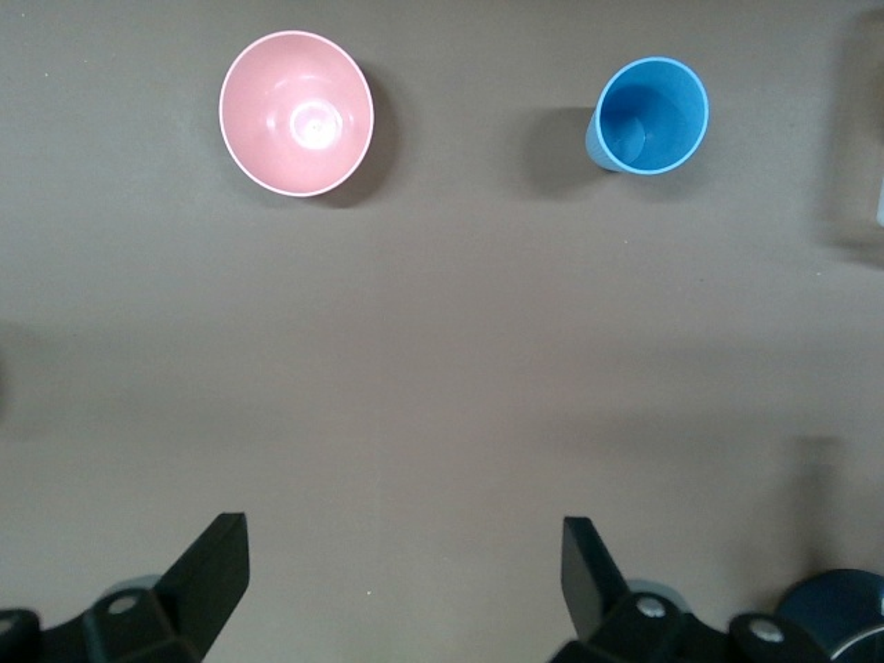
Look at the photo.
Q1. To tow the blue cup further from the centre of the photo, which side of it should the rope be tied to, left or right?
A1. Right

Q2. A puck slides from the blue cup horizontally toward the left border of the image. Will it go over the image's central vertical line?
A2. Yes

